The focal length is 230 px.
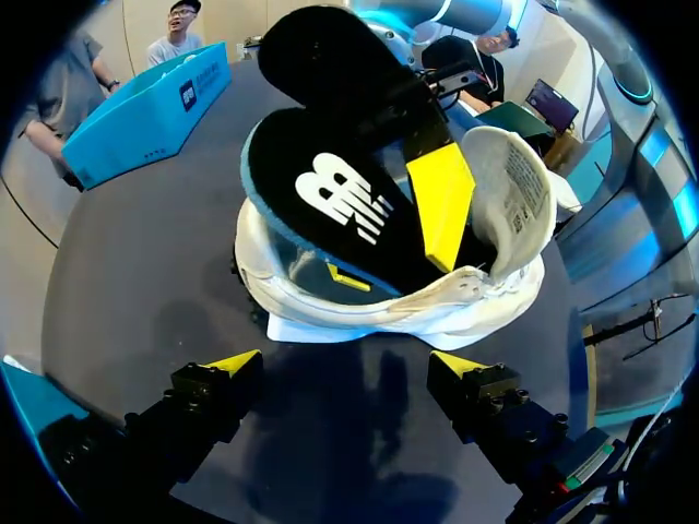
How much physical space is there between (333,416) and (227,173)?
30.6cm

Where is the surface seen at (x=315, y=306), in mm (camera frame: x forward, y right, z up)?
(112, -16, -19)

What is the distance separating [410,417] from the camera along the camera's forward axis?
0.545 feet

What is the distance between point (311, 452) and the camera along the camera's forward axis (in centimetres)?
14.5

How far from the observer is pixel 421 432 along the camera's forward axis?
16.0 centimetres

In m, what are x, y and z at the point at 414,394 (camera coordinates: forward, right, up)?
(0.176, 0.059, -0.112)

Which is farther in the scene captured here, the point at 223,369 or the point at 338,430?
the point at 338,430

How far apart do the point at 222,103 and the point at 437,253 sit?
1.808ft

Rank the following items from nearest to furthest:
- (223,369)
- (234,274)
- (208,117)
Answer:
1. (223,369)
2. (234,274)
3. (208,117)

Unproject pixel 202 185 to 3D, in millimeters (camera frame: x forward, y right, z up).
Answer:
(249, -192, 109)

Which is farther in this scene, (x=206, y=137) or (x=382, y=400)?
(x=206, y=137)

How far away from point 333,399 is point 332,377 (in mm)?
19

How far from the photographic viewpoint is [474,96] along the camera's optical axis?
85.0 centimetres

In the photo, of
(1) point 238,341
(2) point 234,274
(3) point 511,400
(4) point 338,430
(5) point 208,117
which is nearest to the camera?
(3) point 511,400

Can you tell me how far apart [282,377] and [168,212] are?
0.806ft

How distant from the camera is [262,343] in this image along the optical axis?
18.1 cm

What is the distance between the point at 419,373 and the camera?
0.184m

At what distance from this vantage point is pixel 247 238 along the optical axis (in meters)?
0.109

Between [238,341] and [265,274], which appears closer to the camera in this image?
[265,274]

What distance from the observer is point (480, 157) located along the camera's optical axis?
0.317 feet

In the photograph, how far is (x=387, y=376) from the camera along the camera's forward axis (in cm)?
18.1

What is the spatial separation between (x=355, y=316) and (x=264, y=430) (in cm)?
14.0

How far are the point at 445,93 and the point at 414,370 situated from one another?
0.209 metres
